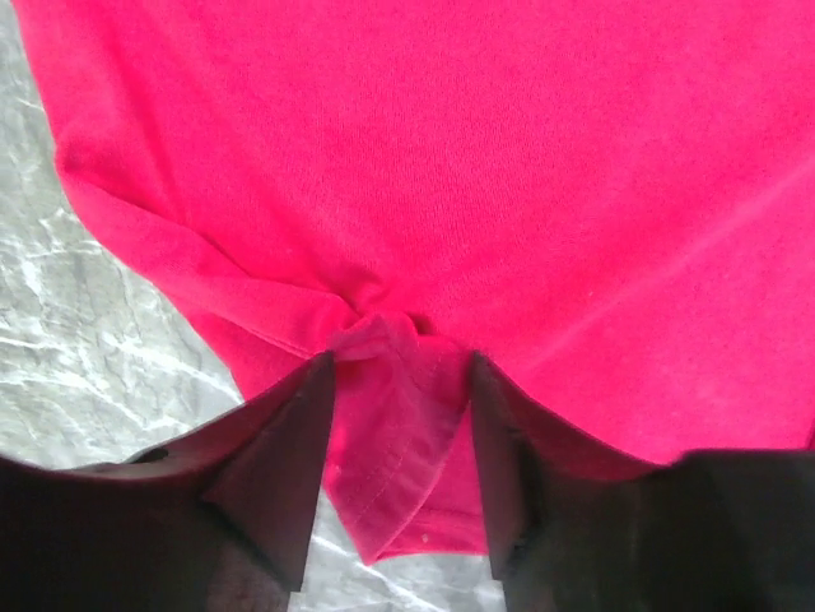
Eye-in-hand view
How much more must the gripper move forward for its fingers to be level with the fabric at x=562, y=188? around 3.5 centimeters
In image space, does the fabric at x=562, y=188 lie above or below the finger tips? above
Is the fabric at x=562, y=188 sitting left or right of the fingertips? right
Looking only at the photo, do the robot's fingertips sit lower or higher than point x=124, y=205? lower
